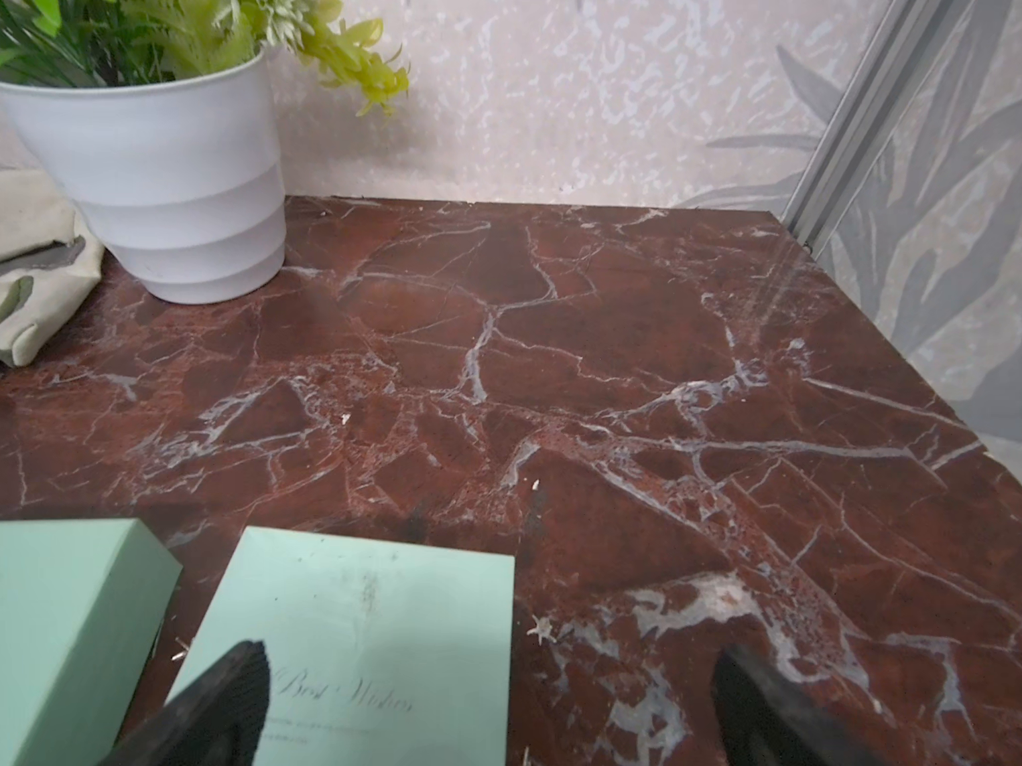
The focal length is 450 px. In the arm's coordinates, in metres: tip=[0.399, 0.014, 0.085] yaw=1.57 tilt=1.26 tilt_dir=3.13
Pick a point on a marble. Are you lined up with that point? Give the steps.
Marble: pixel (605, 394)
Going straight down, the gripper lands at: (483, 716)
Gap right in the picture ~ 0.067 m
Gap up in the picture ~ 0.153 m
Picture right, in the arm's axes = (cos(yaw), sin(yaw)) = (cos(1.57), sin(1.57)) = (0.001, 1.000)
Picture up, in the arm's axes = (-sin(yaw), cos(yaw)) = (-1.000, 0.001)
Move = gap right * picture right + gap up * picture up = 0.067 * (0.001, 1.000) + 0.153 * (-1.000, 0.001) = (-0.153, 0.067) m
New position = tip + move = (0.399, 0.014) + (-0.153, 0.067) = (0.246, 0.081) m
Distance to move = sqrt((-0.153)**2 + 0.067**2) = 0.167 m
Lined up (within 0.02 m)? 0.167 >= 0.02, so no
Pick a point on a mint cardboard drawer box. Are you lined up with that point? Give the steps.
Mint cardboard drawer box: pixel (7, 615)
Going straight down, the gripper lands at: (483, 716)
Gap right in the picture ~ -0.141 m
Gap up in the picture ~ 0.020 m
Picture right, in the arm's axes = (cos(yaw), sin(yaw)) = (cos(1.57), sin(1.57)) = (0.001, 1.000)
Picture up, in the arm's axes = (-sin(yaw), cos(yaw)) = (-1.000, 0.001)
Move = gap right * picture right + gap up * picture up = -0.141 * (0.001, 1.000) + 0.020 * (-1.000, 0.001) = (-0.020, -0.141) m
New position = tip + move = (0.399, 0.014) + (-0.020, -0.141) = (0.379, -0.127) m
Distance to move = sqrt((-0.020)**2 + (-0.141)**2) = 0.142 m
Lined up (within 0.02 m)? 0.142 >= 0.02, so no
